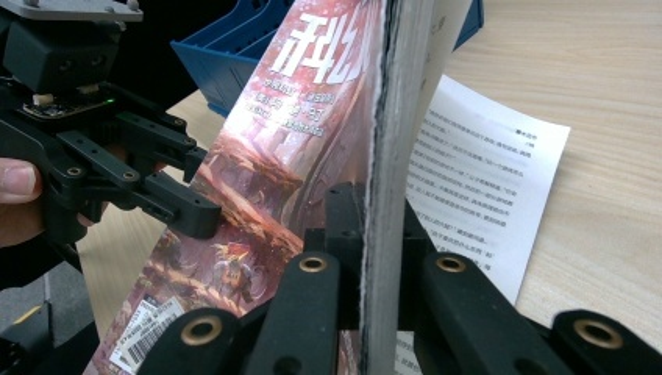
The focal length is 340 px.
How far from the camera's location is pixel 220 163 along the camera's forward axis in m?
0.190

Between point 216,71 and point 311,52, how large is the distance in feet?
0.631

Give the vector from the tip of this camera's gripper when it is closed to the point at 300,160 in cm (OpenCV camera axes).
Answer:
(-2.4, -2.0, 6.0)

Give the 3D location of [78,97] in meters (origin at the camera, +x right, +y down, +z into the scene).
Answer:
(-0.148, -0.052, 0.198)

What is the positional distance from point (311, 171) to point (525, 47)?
0.281 m

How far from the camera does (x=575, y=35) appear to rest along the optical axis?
0.311 meters

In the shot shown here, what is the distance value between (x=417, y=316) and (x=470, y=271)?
0.017 meters

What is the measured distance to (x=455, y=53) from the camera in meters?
0.356

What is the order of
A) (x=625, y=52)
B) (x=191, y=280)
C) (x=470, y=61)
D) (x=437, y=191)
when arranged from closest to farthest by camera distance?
(x=191, y=280)
(x=437, y=191)
(x=625, y=52)
(x=470, y=61)

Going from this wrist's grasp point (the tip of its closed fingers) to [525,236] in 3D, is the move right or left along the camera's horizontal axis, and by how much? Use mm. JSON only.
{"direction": "right", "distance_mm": 101}

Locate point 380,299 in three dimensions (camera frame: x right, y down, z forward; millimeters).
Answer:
(10, 22, 66)

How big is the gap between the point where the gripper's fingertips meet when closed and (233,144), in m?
0.105

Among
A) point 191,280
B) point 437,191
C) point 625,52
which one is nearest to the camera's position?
point 191,280

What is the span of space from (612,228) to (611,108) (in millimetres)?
107

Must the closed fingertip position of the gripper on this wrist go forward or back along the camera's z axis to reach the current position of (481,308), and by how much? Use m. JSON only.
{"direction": "back", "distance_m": 0.054}

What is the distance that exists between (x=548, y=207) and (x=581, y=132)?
7.2 centimetres

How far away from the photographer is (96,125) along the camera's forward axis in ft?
0.651

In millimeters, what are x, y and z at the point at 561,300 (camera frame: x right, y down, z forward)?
(111, 55, 162)

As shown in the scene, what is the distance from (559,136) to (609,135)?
3.1 cm

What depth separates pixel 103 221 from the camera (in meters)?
0.348

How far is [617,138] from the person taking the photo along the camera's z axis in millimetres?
216

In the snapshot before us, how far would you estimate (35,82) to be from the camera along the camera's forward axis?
17.5 cm

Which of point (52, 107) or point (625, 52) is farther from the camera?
point (625, 52)

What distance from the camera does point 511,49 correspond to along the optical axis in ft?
1.077

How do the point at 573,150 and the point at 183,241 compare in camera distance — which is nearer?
the point at 183,241

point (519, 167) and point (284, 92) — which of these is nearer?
point (284, 92)

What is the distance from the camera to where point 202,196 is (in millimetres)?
173
